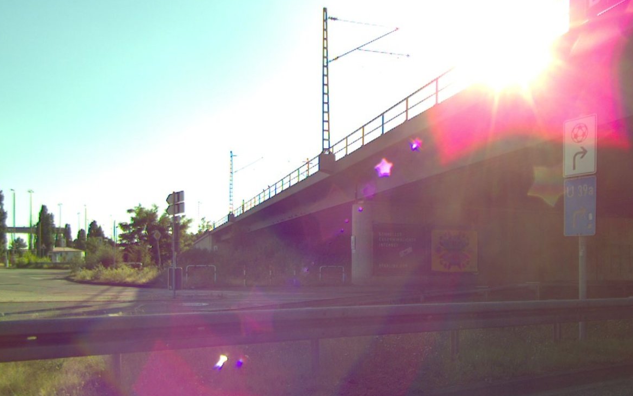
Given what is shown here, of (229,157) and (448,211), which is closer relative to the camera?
(448,211)

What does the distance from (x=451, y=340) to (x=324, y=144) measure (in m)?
24.1

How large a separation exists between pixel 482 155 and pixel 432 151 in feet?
13.8

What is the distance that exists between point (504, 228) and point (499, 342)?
28.9 meters

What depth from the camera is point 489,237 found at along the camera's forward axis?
1351 inches

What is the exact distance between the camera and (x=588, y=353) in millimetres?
6818

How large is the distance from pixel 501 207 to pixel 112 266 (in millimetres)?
24200

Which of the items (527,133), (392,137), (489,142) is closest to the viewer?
(527,133)

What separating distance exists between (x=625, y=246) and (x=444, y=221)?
1730 cm

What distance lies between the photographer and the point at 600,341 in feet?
25.5

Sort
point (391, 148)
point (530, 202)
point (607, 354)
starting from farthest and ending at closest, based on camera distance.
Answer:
point (530, 202)
point (391, 148)
point (607, 354)

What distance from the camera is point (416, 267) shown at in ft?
104

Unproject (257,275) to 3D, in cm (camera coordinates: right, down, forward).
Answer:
(-336, 421, 3031)

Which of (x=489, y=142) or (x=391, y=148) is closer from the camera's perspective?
(x=489, y=142)

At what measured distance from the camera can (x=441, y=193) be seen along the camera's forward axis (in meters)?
32.3

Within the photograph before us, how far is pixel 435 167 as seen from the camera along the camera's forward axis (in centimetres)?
2357

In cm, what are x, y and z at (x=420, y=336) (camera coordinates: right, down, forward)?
(150, 192, 760)

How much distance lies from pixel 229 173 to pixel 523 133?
5676 cm

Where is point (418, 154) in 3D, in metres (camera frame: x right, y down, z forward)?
(4.73, -1.94, 25.16)

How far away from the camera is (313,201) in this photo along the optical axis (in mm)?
41589

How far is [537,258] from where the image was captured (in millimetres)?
35941

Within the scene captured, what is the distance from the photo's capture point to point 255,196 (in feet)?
178

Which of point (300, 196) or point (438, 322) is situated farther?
point (300, 196)
